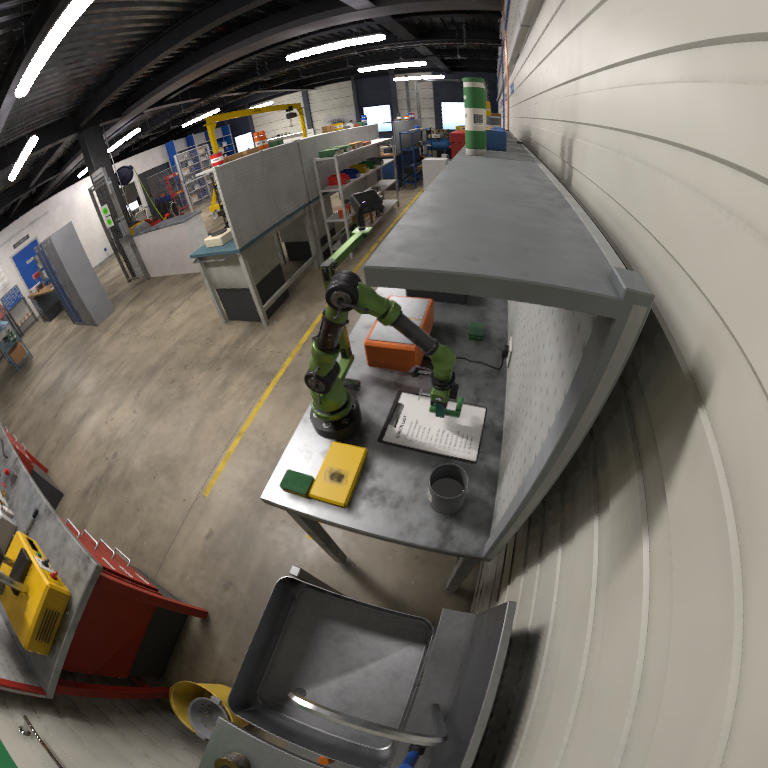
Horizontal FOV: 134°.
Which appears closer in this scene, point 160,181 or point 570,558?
point 570,558

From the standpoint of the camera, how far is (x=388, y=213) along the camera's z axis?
17.282 ft

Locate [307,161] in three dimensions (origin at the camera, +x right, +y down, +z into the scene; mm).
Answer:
(-862, -2508, 3049)

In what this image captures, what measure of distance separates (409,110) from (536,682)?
43.549ft

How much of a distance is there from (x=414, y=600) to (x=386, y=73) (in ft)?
44.482

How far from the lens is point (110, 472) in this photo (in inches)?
79.53

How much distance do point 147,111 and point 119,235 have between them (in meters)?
3.045

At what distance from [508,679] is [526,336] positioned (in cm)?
80.6

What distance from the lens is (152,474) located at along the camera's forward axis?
200.2cm

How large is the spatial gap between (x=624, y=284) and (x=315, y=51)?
535.5 centimetres

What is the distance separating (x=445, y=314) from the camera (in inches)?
57.77

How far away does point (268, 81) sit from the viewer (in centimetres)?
649.7

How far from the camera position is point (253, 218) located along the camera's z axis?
2.525 meters

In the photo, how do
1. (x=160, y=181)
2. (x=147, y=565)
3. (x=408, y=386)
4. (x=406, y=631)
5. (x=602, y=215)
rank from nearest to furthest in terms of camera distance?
1. (x=602, y=215)
2. (x=406, y=631)
3. (x=408, y=386)
4. (x=147, y=565)
5. (x=160, y=181)

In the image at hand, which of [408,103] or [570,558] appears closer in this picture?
[570,558]

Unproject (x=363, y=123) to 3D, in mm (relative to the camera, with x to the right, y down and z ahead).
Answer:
(-348, -4426, 4355)

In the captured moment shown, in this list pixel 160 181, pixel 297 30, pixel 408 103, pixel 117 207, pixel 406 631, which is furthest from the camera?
pixel 408 103

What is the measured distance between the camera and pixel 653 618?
0.562 ft

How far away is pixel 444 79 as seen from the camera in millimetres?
6372

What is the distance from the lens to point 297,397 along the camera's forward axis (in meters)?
2.411

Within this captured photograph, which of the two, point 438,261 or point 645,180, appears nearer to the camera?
point 438,261

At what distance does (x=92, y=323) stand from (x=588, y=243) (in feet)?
21.008

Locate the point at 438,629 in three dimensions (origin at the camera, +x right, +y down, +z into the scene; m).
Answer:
(0.130, 0.587, 0.627)
